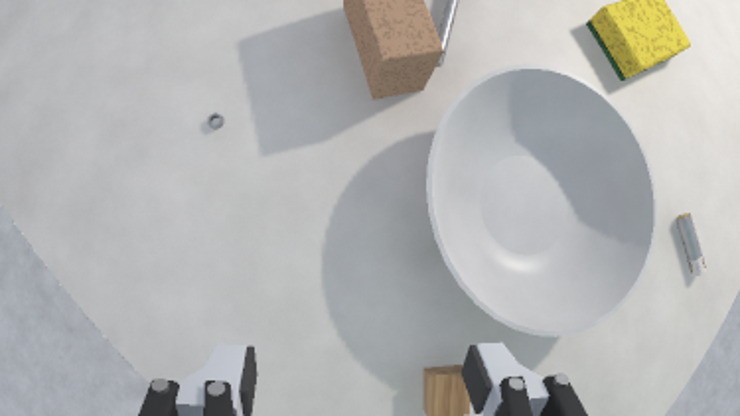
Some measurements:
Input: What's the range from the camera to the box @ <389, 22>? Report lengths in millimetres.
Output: 224mm
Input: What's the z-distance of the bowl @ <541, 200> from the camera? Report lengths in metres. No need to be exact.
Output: 0.28m
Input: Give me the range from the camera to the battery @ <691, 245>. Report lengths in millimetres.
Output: 280mm
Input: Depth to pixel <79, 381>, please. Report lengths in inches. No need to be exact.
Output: 37in
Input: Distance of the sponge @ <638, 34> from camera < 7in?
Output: no
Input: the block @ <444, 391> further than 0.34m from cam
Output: no
